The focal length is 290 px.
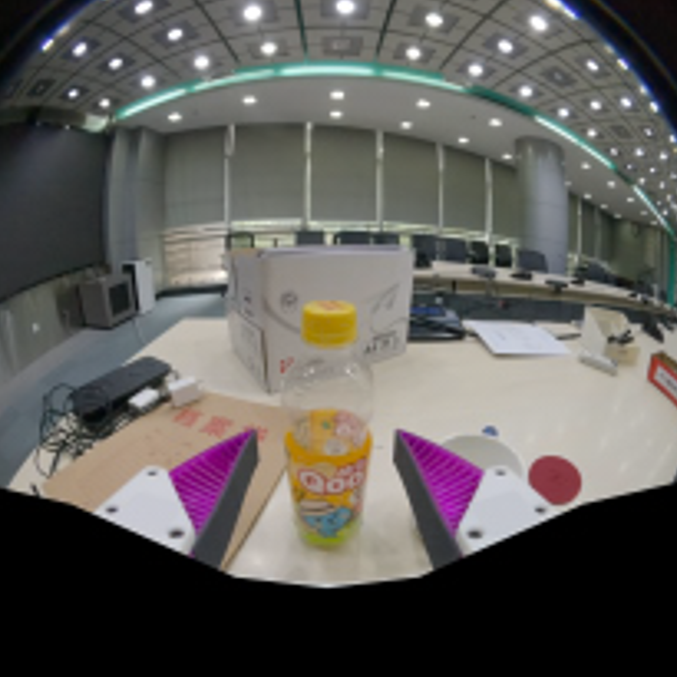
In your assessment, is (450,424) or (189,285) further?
(189,285)

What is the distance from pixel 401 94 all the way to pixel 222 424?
426.1 centimetres

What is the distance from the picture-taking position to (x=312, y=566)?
18.9cm

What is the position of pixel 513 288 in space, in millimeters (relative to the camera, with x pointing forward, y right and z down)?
(1811, 1288, -347)

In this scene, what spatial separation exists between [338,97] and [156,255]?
3.847 m

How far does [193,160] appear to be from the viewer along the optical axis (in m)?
3.882

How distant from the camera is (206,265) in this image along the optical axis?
183.07 inches

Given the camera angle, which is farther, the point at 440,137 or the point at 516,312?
the point at 440,137

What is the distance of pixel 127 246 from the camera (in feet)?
10.997

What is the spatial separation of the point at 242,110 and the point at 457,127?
3.552 meters

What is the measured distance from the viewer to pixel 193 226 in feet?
14.256

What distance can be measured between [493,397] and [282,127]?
5.420 metres

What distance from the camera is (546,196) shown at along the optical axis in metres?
3.255

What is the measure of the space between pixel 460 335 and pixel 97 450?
788 millimetres

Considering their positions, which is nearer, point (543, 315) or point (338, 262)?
point (338, 262)

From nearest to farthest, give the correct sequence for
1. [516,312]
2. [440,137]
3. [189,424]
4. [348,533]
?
[348,533] → [189,424] → [516,312] → [440,137]

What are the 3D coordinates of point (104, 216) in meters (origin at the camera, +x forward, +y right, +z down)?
(2.791, -3.368, -1.724)

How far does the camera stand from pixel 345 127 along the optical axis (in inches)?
168.34

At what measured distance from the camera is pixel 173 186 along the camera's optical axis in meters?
3.971

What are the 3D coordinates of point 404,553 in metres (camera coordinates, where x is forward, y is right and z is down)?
(0.201, 0.062, 0.196)

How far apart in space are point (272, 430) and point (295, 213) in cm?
498.2

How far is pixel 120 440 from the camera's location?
0.290 meters

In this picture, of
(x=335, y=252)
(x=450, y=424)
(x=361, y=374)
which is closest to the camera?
(x=361, y=374)
